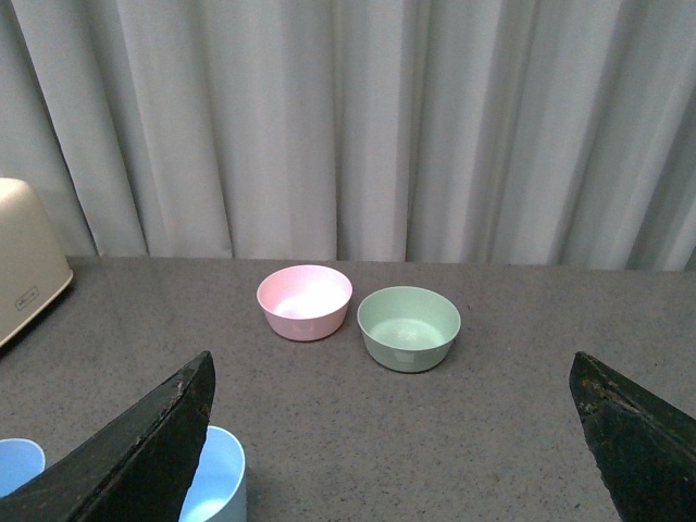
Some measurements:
1. How much reach is still needed along the approach axis to get level with the blue cup at pixel <23, 459> (centimeters)?
Approximately 12.2 centimetres.
2. The blue cup at pixel <23, 459> left of the gripper?
Yes.
3. What up/down adjustment of the end effector, in its own frame, centers it on the blue cup at pixel <23, 459> (centimeters)?
Down: 20.7 centimetres.
